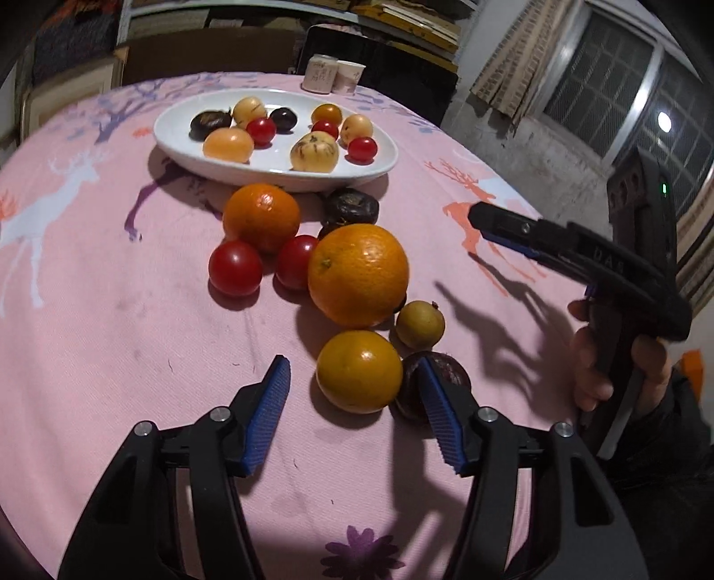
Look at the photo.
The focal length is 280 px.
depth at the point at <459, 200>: 0.307m
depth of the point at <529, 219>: 0.131m
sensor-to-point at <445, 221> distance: 0.259m
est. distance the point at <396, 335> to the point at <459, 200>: 0.231m
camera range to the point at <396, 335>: 0.156m
